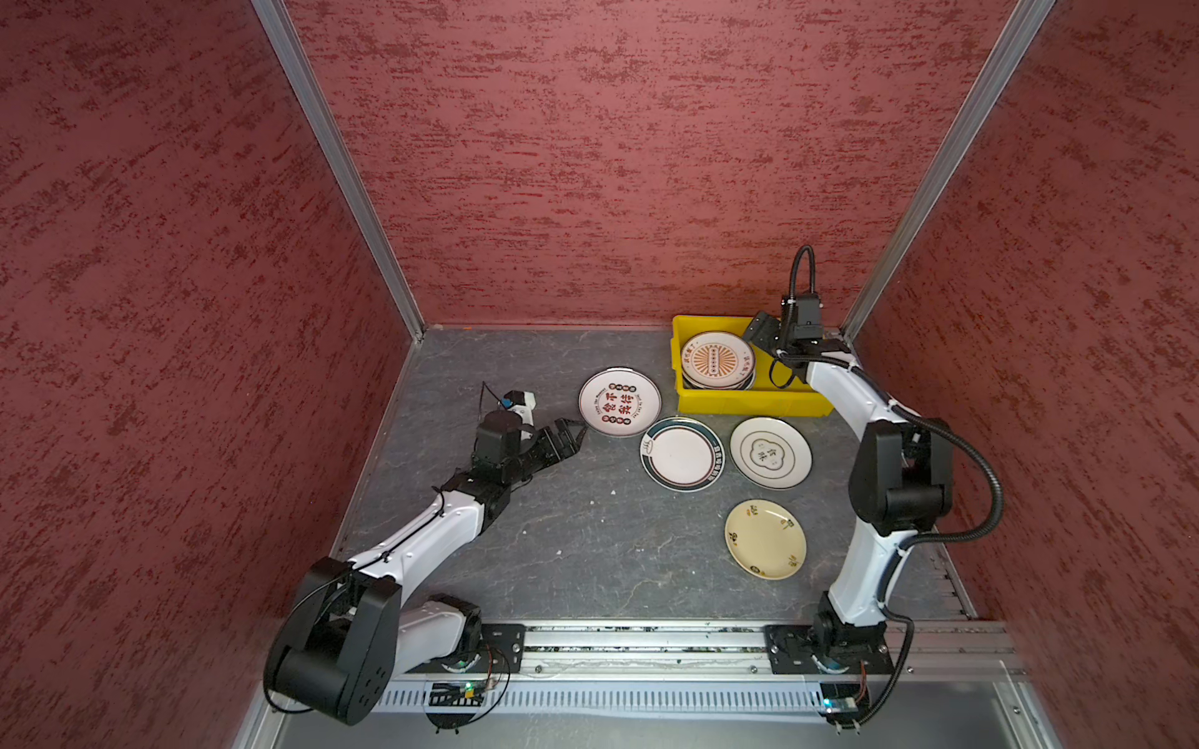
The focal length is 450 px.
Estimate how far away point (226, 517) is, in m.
0.66
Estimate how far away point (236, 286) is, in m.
0.67
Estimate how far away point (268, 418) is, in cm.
73.5
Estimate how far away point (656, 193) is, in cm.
97.0
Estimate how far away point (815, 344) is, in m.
0.72
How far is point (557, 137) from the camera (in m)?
0.88
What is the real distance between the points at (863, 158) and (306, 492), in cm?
126.1
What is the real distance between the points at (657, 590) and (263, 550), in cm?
65.3
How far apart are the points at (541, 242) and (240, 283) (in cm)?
57.8
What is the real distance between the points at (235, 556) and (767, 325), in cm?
96.4
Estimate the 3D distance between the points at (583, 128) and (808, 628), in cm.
98.9
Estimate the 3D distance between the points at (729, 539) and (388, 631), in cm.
61.8
